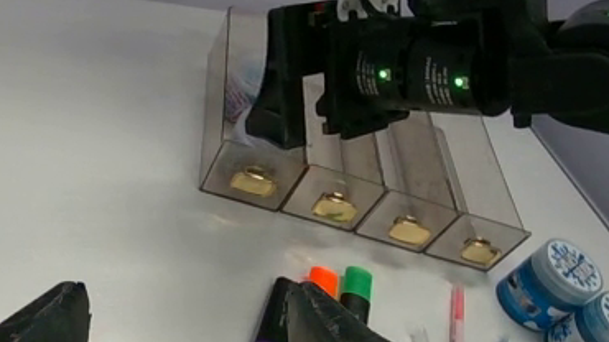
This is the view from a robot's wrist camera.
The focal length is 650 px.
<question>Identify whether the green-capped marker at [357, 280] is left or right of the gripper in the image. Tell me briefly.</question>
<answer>Hmm, right.</answer>
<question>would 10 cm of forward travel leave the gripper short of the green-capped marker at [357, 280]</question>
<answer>Yep.</answer>
